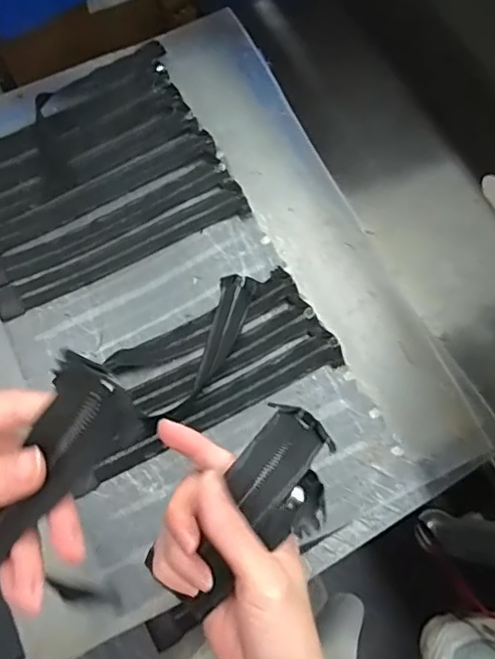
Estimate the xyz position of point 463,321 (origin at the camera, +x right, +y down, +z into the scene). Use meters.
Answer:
(0.281, -0.013, 0.768)

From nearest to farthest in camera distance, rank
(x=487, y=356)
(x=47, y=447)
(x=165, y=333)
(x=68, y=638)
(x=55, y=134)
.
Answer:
(x=47, y=447), (x=68, y=638), (x=165, y=333), (x=55, y=134), (x=487, y=356)

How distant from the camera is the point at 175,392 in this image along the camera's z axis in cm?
58.1

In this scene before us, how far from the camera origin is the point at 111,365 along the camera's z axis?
22.84 inches

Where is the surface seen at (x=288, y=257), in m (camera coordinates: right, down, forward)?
(0.044, -0.080, 0.620)

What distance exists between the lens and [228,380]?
1.925ft

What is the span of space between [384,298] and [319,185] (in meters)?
0.147

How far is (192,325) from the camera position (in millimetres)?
605

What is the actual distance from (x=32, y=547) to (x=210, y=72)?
610 mm

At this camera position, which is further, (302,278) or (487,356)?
(487,356)

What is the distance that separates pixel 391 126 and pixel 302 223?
1.119 feet

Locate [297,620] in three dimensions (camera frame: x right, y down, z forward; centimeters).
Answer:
(2.2, 13.4, 28.3)

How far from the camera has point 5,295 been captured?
0.600m

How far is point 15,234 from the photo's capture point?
0.630 meters

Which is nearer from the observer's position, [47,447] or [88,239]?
[47,447]

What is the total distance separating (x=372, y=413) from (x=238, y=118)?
372mm

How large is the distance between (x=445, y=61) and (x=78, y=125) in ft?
1.730

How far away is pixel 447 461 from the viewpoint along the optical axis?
1.857ft

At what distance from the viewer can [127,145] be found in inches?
25.91

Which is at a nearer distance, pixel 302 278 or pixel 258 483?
pixel 258 483

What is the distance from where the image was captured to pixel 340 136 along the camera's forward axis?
886mm

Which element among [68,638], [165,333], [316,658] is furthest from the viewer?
[165,333]

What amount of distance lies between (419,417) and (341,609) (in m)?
0.270
